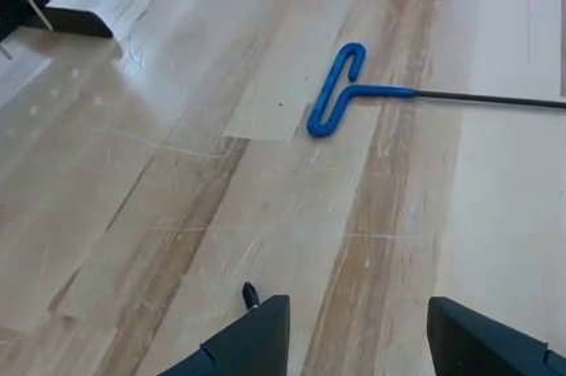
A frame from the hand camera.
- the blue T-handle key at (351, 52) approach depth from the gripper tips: 19.9 cm
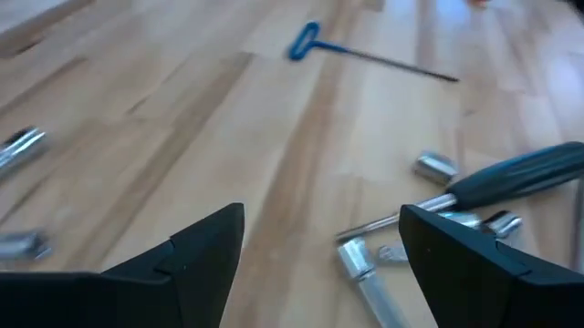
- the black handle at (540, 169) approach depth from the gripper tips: 8.8 cm
